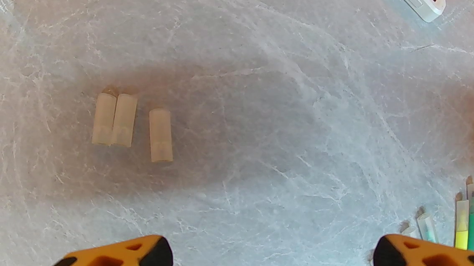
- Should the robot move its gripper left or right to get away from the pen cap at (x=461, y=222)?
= left
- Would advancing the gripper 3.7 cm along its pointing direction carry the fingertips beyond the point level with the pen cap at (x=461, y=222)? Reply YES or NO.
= NO.
